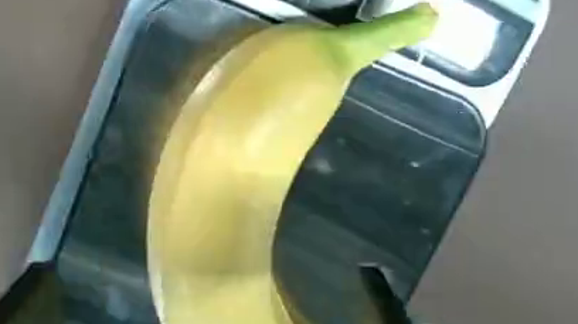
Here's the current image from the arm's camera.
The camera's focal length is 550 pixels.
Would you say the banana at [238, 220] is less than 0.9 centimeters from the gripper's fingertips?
no
